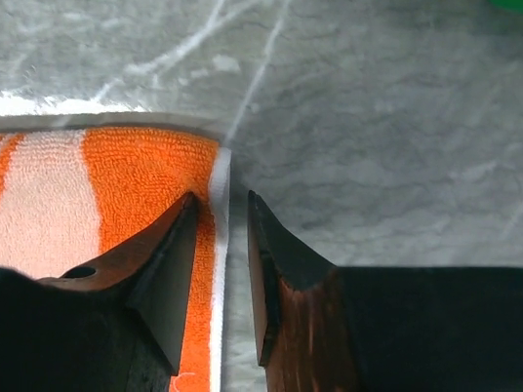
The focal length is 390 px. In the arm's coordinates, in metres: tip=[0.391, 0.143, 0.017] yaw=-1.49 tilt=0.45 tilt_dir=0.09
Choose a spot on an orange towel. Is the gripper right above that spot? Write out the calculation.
Orange towel: pixel (37, 202)
Going straight down, the gripper lands at: (221, 203)
Gap right in the image: about -0.070 m
Gap up in the image: about 0.004 m
Image right, in the arm's axes = (cos(yaw), sin(yaw)) = (cos(-1.49), sin(-1.49)) = (0.081, -0.997)
Image up, in the arm's axes = (-sin(yaw), cos(yaw)) = (0.997, 0.081)
Move = gap right * image right + gap up * image up = -0.070 * (0.081, -0.997) + 0.004 * (0.997, 0.081) = (-0.002, 0.070) m
Goal = tip + move = (0.391, 0.143) + (-0.002, 0.070) = (0.389, 0.213) m
Distance to move = sqrt((-0.002)^2 + 0.070^2) = 0.070 m
Lined up (within 0.02 m)? 0.070 >= 0.02, so no
